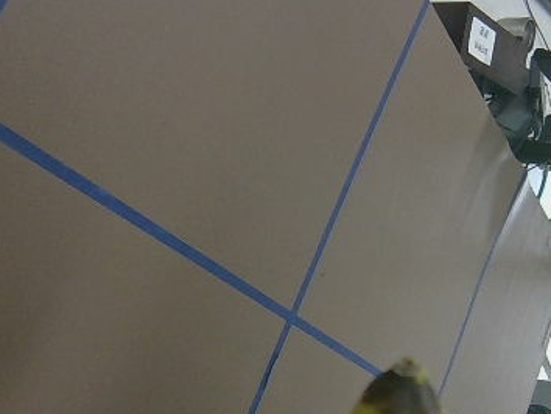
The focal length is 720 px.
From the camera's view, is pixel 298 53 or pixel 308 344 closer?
pixel 298 53

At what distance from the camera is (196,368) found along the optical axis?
2.062ft

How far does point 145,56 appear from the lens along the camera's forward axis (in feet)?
1.77

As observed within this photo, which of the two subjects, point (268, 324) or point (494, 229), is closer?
point (268, 324)

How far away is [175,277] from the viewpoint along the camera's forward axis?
593mm

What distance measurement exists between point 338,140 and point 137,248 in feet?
0.86

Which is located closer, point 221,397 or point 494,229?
point 221,397

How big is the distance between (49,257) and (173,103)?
151 mm

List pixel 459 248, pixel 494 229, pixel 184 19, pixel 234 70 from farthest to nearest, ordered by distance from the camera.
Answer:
1. pixel 494 229
2. pixel 459 248
3. pixel 234 70
4. pixel 184 19

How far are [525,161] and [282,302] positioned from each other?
0.70m

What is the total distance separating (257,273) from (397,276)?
25.6cm

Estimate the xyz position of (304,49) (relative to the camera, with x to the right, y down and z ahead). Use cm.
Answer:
(2.7, -14.5, 67.2)

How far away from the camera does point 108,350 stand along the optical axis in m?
0.55

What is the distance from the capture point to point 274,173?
666 millimetres

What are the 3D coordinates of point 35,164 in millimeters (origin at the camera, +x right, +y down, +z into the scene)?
(-156, -27, 487)

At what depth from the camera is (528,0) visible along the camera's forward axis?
126.5 centimetres

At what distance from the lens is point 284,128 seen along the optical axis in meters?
0.67

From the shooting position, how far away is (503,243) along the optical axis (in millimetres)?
1096

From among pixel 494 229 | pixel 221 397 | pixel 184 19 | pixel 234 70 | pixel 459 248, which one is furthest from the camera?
pixel 494 229

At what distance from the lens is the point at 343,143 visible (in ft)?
2.43

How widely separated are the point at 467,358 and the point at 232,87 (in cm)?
64.2

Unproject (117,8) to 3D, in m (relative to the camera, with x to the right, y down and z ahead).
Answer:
(-0.108, -0.137, 0.517)

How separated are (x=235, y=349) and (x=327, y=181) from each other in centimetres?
19.3
